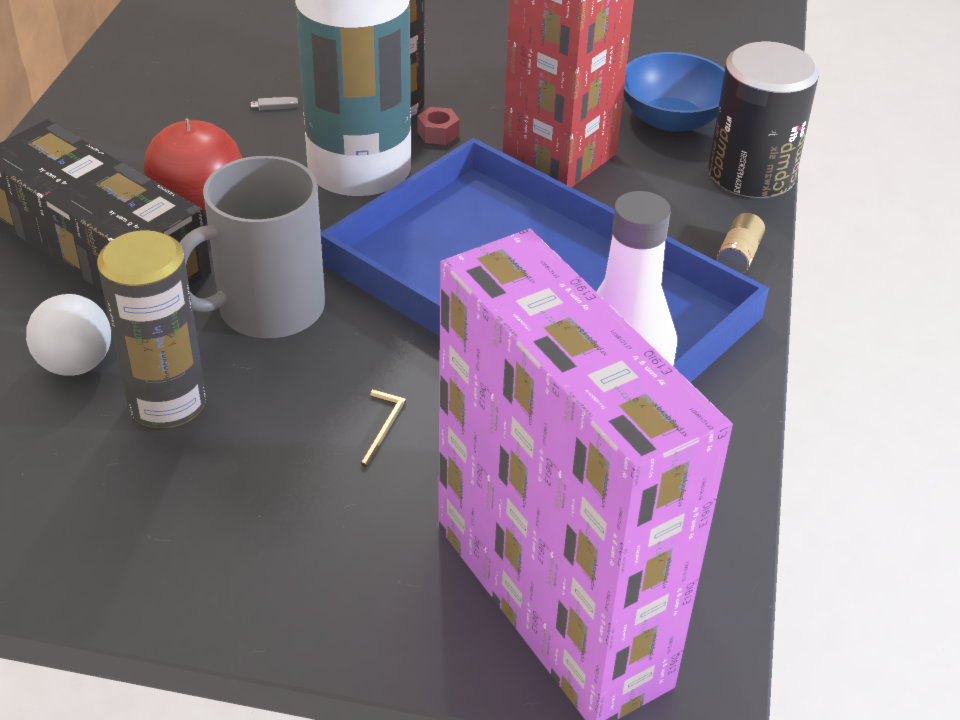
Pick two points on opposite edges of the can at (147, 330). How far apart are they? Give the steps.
True size ≈ 5.2 cm
Endpoints: (113, 337), (194, 321)
Apparent size = √((194 − 113)² + (337 − 321)²) = 83 px
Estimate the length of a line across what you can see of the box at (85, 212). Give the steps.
True size ≈ 9.0 cm
Endpoints: (57, 261), (116, 159)
Apparent size = √((116 − 57)² + (261 − 159)²) = 118 px
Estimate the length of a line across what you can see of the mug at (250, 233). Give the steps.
True size ≈ 13.0 cm
Endpoints: (245, 158), (257, 337)
Apparent size = √((257 − 245)² + (337 − 158)²) = 179 px
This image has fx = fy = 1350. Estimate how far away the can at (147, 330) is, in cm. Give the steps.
Depth = focal length × true size ÷ apparent size = 1350 × 5.2 ÷ 83 = 84.6 cm
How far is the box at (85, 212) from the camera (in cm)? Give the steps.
Depth = focal length × true size ÷ apparent size = 1350 × 9.0 ÷ 118 = 103.0 cm
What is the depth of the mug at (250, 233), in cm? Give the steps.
Depth = focal length × true size ÷ apparent size = 1350 × 13.0 ÷ 179 = 98.0 cm
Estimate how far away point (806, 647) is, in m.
1.923
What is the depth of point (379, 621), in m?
0.805
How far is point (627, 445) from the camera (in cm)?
61.6
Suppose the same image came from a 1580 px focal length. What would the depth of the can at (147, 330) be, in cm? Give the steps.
Depth = focal length × true size ÷ apparent size = 1580 × 5.2 ÷ 83 = 99.0 cm
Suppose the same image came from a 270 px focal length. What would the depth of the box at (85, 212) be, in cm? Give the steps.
Depth = focal length × true size ÷ apparent size = 270 × 9.0 ÷ 118 = 20.6 cm
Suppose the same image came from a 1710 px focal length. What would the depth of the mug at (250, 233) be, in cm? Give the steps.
Depth = focal length × true size ÷ apparent size = 1710 × 13.0 ÷ 179 = 124.2 cm
